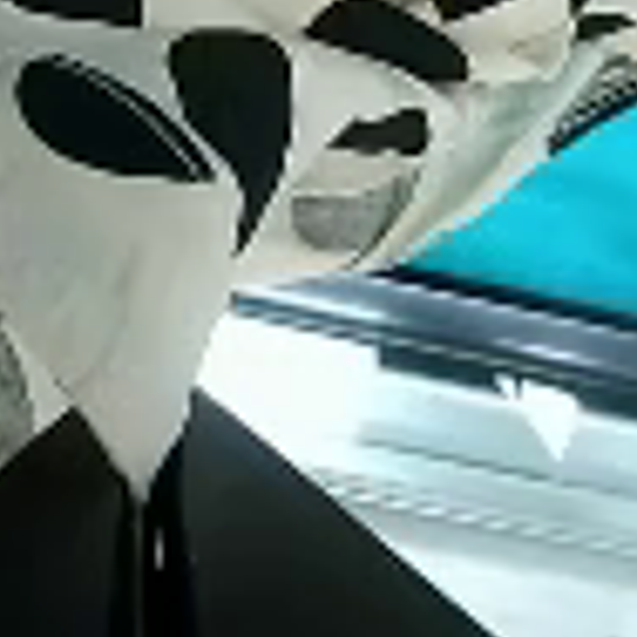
| depth reading for the surface at (498, 389) | 0.396 m |
| depth reading for the surface at (565, 382) | 0.396 m |
| depth reading for the surface at (355, 227) | 0.348 m |
